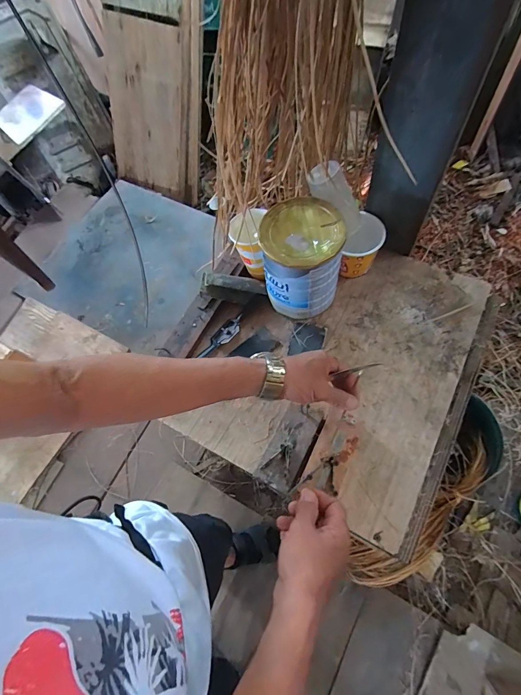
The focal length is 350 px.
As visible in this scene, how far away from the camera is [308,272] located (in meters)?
0.501

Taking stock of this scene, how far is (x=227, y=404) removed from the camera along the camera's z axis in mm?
589

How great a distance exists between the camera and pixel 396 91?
42.5 centimetres

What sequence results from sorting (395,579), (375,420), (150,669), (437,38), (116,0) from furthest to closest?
(116,0) > (395,579) > (375,420) > (437,38) > (150,669)

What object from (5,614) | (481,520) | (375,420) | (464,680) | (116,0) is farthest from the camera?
(116,0)

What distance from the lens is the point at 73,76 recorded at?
189.1cm

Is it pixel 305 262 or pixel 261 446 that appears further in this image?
pixel 261 446

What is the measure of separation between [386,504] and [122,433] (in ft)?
3.777

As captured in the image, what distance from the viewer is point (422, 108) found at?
1.389 ft

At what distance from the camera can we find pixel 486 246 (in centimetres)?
174.2

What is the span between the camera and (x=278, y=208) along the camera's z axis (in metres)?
0.530

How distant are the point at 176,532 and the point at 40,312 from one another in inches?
59.44

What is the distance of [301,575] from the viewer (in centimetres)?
34.5

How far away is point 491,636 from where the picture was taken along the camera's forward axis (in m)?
1.030

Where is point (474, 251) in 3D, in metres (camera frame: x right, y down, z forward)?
(1.058, -0.474, 1.739)

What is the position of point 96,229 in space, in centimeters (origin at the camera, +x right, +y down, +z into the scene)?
(-83.6, -60.5, 179.5)

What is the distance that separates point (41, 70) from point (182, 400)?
7.541ft

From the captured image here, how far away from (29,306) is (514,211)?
240.0cm

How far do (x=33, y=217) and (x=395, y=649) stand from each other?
8.612ft

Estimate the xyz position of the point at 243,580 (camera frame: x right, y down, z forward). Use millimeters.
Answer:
(-56, 790, 1191)

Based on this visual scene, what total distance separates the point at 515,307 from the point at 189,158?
1.744 meters

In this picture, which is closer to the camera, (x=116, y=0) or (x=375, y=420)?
(x=375, y=420)

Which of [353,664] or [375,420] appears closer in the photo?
[375,420]
